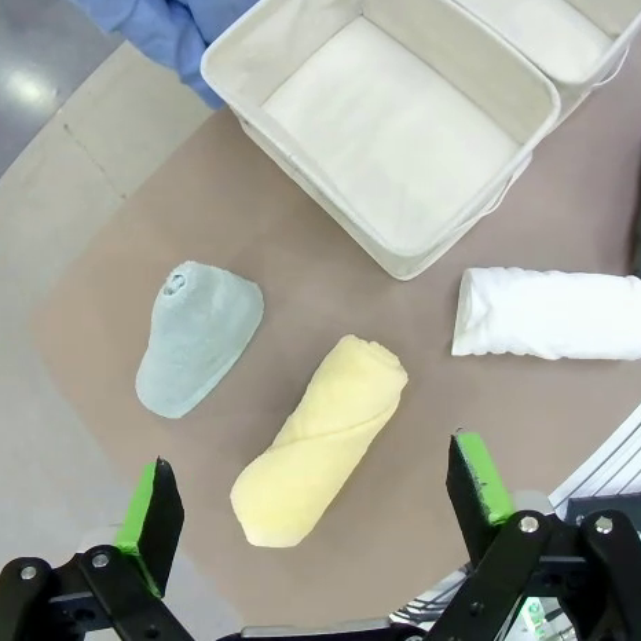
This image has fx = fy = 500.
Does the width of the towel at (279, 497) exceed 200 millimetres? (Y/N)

N

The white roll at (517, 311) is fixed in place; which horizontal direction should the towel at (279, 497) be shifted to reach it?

right

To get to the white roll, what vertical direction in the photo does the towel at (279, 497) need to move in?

up

